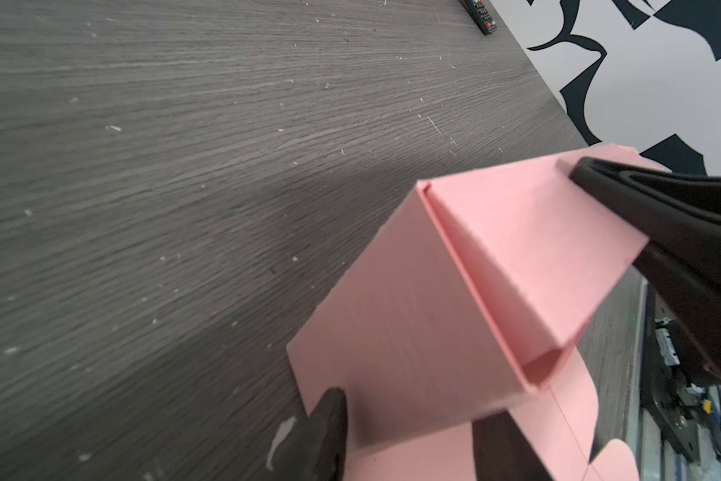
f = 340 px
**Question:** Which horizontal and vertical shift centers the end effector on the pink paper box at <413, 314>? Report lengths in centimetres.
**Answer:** Adjust 0.2 centimetres right and 3.4 centimetres up.

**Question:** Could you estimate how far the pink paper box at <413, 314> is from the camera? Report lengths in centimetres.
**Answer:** Depth: 7.8 centimetres.

